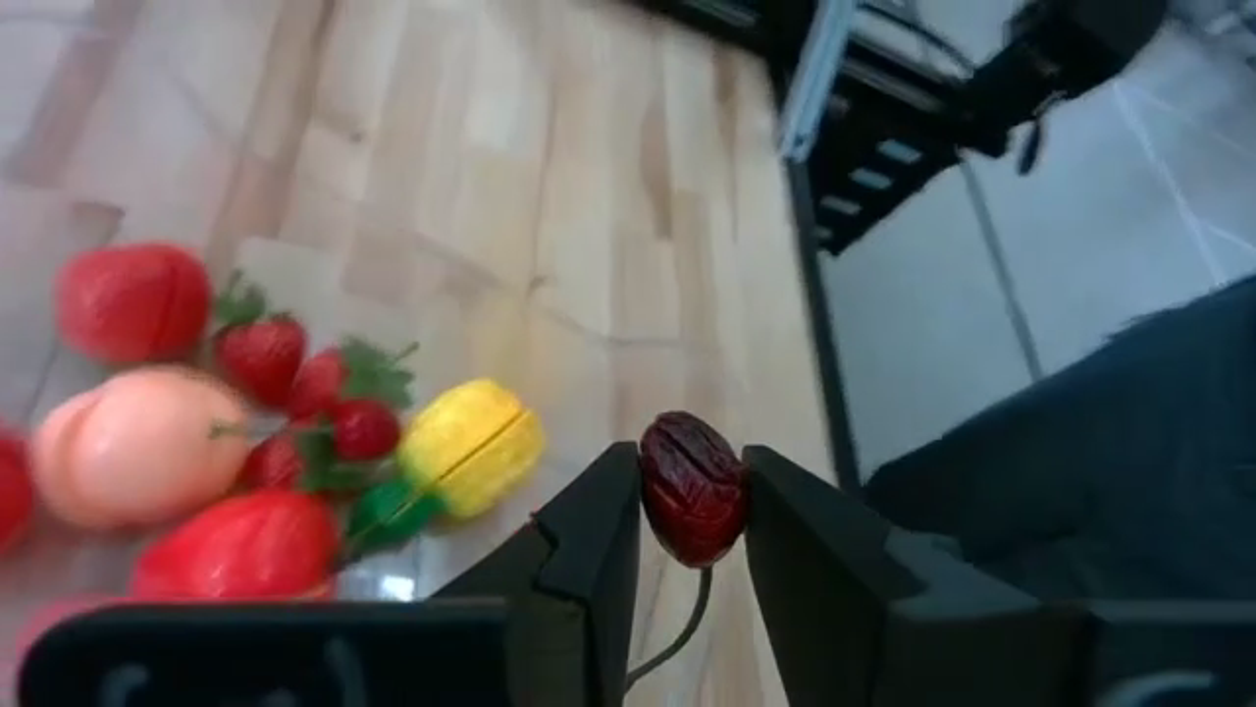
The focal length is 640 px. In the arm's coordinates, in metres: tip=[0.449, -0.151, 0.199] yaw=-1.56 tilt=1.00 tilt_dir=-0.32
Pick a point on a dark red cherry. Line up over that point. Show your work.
Dark red cherry: at (691, 488)
Where the gripper would land: (692, 471)
Offset right in the image ≈ -0.006 m
Offset up in the image ≈ -0.008 m
Image right, in the arm's axes = (cos(yaw), sin(yaw)) = (cos(-1.56), sin(-1.56)) = (0.011, -1.000)
Image up, in the arm's axes = (-sin(yaw), cos(yaw)) = (1.000, 0.011)
Move = offset right × image right + offset up × image up = -0.006 × (0.011, -1.000) + (-0.008) × (1.000, 0.011) = (-0.008, 0.006) m
Target = tip + move = (0.449, -0.151) + (-0.008, 0.006) = (0.441, -0.145) m
Distance to move = √((-0.008)² + 0.006²) = 0.010 m
Lined up already (within 0.02 m)? 0.010 < 0.02, so yes
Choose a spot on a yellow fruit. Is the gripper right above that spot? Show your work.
Yellow fruit: at (471, 442)
Where the gripper would land: (692, 471)
Offset right in the image ≈ -0.012 m
Offset up in the image ≈ 0.060 m
Image right, in the arm's axes = (cos(yaw), sin(yaw)) = (cos(-1.56), sin(-1.56)) = (0.011, -1.000)
Image up, in the arm's axes = (-sin(yaw), cos(yaw)) = (1.000, 0.011)
Move = offset right × image right + offset up × image up = -0.012 × (0.011, -1.000) + 0.060 × (1.000, 0.011) = (0.060, 0.013) m
Target = tip + move = (0.449, -0.151) + (0.060, 0.013) = (0.509, -0.138) m
Distance to move = √(0.060² + 0.013²) = 0.061 m
Lined up (within 0.02 m)? 0.061 ≥ 0.02, so no
